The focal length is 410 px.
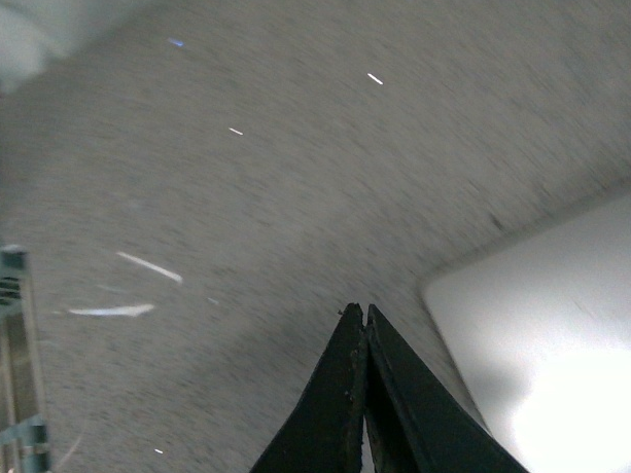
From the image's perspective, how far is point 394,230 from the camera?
10.73 inches

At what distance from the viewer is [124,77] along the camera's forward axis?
39.0 centimetres

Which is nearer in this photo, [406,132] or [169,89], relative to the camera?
[406,132]

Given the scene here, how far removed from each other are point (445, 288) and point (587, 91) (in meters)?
0.160

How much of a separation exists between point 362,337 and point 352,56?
291 mm

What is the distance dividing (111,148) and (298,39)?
0.625ft

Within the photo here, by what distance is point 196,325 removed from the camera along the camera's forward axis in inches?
11.58

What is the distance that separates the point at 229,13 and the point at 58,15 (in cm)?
17.4

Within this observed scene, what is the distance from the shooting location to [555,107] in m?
0.266

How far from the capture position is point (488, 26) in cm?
29.7

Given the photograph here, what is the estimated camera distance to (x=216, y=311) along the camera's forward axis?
0.961ft

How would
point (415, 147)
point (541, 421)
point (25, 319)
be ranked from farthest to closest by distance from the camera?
point (25, 319)
point (415, 147)
point (541, 421)

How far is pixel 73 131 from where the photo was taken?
15.32 inches

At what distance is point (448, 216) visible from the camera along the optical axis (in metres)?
0.265

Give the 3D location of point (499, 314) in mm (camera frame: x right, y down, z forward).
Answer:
(105, 44, 232)

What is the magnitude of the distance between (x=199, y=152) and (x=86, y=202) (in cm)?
11.3

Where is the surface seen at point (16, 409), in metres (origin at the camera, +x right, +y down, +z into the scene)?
(-0.232, 0.135, 0.316)

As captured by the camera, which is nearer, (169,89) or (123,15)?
(169,89)

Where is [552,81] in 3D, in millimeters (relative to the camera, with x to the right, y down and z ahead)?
(158, -103, 272)

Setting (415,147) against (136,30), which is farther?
(136,30)

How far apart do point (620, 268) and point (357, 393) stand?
22.2 cm

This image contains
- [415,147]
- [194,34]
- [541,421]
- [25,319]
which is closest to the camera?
[541,421]

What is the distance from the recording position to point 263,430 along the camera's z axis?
259 millimetres
